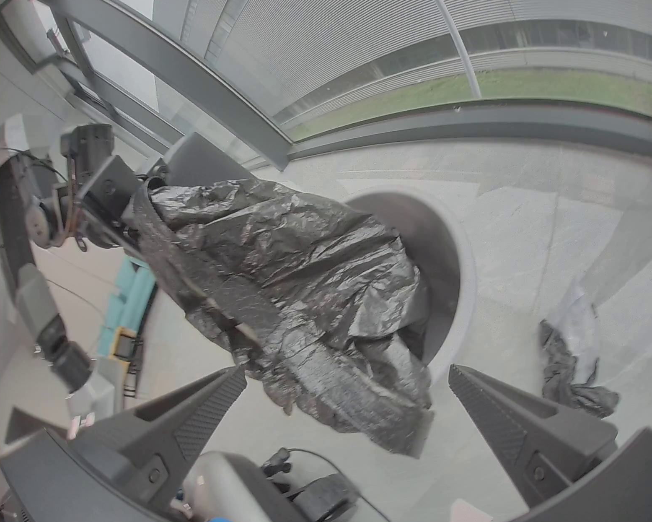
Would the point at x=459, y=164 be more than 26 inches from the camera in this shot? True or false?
false
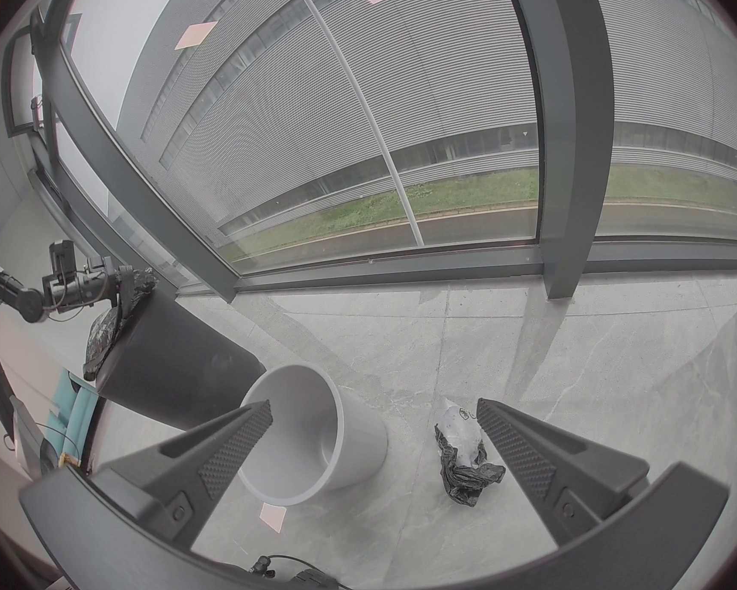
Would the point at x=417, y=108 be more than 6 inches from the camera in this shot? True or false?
true
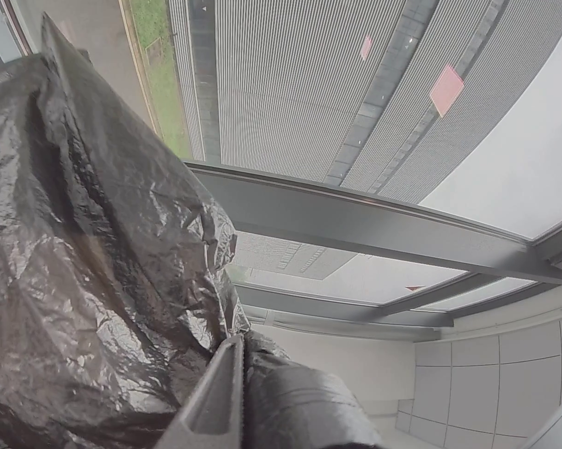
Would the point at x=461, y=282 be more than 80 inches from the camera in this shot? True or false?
false
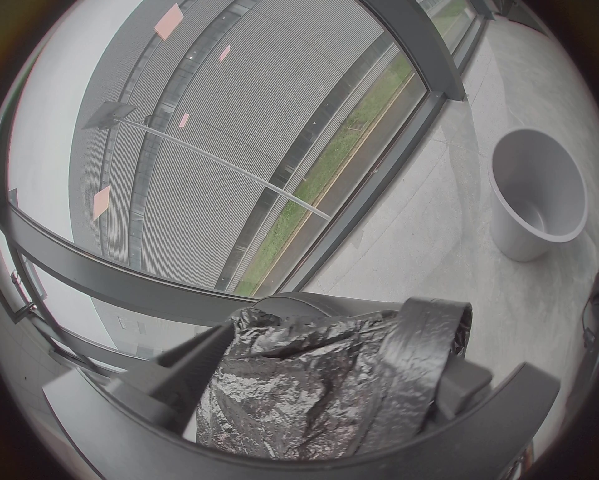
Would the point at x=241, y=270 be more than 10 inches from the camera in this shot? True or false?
true
